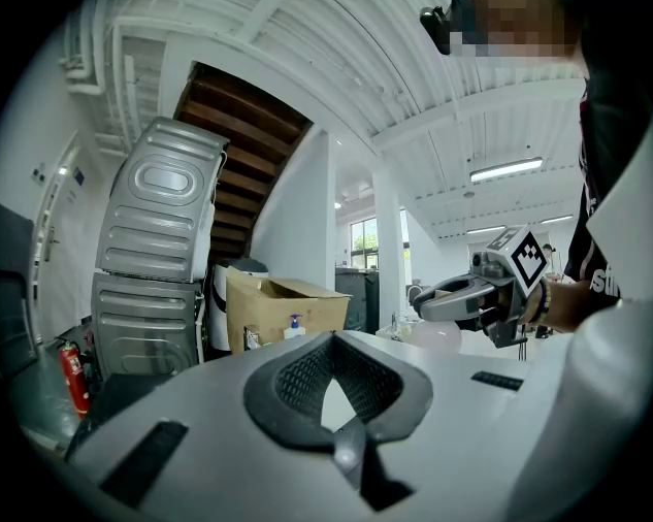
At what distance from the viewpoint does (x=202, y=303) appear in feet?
2.23

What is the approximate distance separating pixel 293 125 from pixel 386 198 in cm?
135.4

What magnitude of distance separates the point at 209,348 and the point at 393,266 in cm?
200.2

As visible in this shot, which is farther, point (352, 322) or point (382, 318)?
point (382, 318)

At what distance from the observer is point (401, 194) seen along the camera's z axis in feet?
8.38

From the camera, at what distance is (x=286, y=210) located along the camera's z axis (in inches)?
66.90

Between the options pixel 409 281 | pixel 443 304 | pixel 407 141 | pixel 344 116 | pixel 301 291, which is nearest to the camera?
pixel 443 304

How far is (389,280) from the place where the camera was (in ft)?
5.46

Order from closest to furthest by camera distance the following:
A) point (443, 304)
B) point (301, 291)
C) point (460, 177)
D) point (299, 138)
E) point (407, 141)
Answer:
point (443, 304), point (301, 291), point (299, 138), point (407, 141), point (460, 177)

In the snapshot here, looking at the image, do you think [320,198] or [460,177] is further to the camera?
[460,177]

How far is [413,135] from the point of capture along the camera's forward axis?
1.33 metres

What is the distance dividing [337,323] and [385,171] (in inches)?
76.02

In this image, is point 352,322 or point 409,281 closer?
point 352,322

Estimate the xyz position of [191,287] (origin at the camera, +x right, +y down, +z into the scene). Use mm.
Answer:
(-626, 124, 586)

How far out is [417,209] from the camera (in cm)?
325.7

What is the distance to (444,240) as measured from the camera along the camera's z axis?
5.74 m

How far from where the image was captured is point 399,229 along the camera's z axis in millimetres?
1741

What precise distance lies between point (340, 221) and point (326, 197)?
12.247 feet

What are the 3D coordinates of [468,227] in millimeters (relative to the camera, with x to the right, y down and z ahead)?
(4836, -1124, 4131)

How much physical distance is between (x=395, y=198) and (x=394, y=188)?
0.517 feet

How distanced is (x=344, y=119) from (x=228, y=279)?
5.630 ft

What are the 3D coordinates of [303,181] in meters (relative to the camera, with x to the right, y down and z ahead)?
(-0.239, -0.842, 1.519)

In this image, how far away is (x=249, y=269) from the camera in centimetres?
136.9
